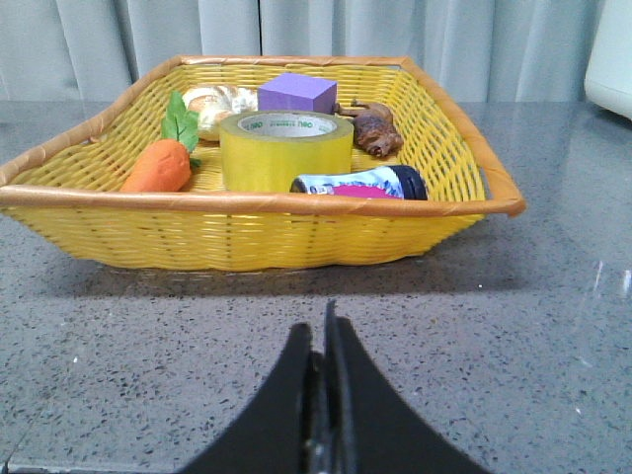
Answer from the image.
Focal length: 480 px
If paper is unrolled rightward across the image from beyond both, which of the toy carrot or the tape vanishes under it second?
The tape.

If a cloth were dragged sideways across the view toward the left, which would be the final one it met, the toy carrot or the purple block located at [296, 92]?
The toy carrot.

